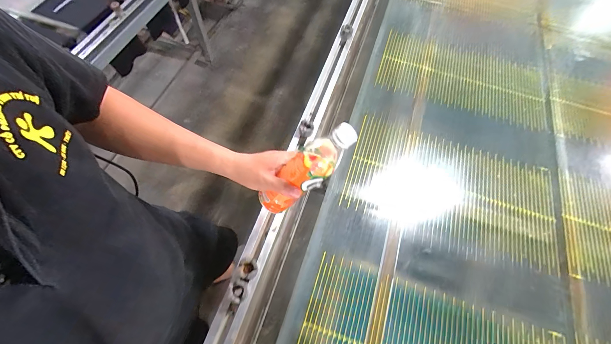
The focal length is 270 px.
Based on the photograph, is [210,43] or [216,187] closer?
[216,187]

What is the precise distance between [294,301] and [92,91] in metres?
0.48

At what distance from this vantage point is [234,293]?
1.666 feet

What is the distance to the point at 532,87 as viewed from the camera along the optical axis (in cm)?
87.5

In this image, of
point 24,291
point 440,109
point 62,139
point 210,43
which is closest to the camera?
point 24,291

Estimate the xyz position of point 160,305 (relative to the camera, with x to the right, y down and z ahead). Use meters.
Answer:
(-0.189, 0.175, 0.354)

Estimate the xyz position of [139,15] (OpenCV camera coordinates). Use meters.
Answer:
(-0.734, -0.693, 1.200)

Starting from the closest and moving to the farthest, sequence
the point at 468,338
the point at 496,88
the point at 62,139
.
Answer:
the point at 62,139 → the point at 468,338 → the point at 496,88

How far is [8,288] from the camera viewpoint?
183 mm

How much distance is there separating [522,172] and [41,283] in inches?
35.47

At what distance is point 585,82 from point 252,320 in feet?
4.19

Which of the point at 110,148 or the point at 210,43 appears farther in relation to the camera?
the point at 210,43

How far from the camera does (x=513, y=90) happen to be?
0.89m

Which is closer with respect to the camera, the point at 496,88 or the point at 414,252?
the point at 414,252

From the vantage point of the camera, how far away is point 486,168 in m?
0.69

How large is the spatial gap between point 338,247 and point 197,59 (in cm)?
188.8

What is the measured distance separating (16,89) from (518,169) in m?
0.92

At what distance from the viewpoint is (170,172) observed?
1.40 m

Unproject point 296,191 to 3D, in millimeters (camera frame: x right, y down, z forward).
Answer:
(-14, 31, 433)

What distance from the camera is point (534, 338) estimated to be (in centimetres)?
53.2

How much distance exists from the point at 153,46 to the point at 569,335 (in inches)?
101.15

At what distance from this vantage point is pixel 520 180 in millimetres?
688

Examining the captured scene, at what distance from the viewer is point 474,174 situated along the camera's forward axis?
68.6cm
